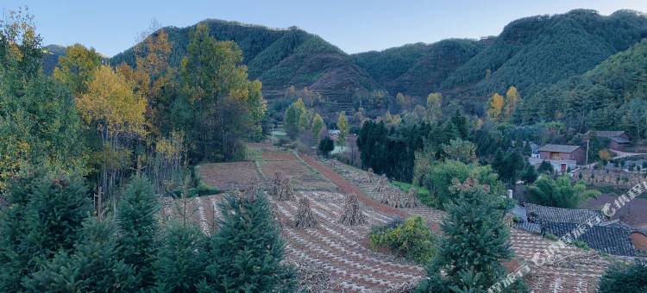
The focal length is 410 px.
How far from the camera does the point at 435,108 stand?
56.4m

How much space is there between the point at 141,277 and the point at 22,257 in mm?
1647

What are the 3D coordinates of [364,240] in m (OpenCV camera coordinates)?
(1.02, 2.35, 10.12)

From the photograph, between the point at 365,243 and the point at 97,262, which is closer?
the point at 97,262

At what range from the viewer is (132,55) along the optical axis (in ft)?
171

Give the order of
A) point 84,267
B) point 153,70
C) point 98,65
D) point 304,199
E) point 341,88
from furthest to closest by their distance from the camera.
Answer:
point 341,88
point 153,70
point 98,65
point 304,199
point 84,267

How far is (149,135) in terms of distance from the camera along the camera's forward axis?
19438 mm

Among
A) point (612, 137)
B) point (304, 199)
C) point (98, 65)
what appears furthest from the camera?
point (612, 137)

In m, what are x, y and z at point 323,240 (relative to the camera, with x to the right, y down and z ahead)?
(0.01, 2.38, 10.23)

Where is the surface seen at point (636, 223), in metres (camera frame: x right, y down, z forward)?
(17.37, 4.29, 22.56)

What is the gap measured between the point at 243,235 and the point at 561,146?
4102 centimetres

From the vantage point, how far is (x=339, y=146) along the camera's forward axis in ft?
127

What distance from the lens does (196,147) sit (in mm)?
22656

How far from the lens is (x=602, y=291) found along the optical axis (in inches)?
211

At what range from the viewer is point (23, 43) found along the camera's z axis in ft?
39.6

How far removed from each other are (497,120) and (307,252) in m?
56.8

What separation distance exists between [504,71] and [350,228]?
75.9 metres

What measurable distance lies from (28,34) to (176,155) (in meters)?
6.54

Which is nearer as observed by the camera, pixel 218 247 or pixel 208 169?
pixel 218 247

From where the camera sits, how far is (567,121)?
48750 millimetres

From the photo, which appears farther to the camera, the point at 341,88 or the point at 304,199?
the point at 341,88

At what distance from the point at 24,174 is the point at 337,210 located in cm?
957

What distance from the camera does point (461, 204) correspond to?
4.87 metres
